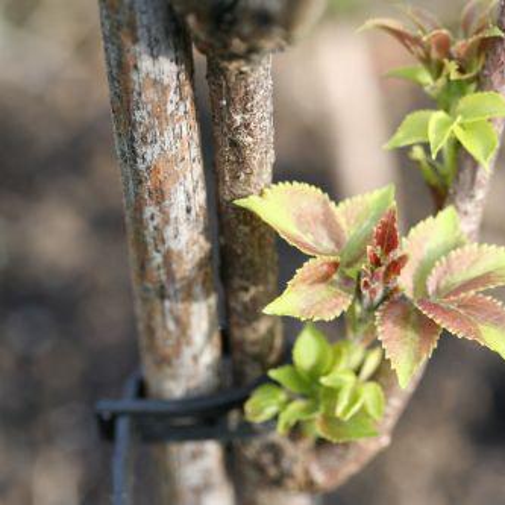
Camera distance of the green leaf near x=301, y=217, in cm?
I'd say 35 centimeters.
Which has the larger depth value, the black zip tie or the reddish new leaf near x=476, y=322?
The black zip tie sits farther back.
